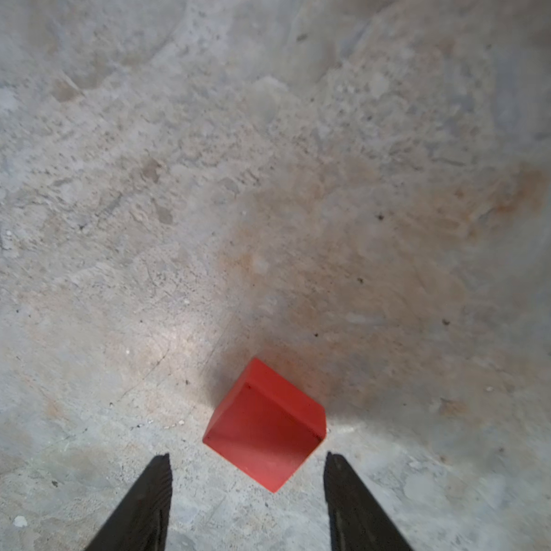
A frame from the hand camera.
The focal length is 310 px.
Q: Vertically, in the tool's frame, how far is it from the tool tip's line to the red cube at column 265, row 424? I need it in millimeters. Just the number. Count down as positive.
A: -10
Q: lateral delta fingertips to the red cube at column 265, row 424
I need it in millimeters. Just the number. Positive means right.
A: +7
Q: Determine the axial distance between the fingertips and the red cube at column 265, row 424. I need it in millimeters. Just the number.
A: 9
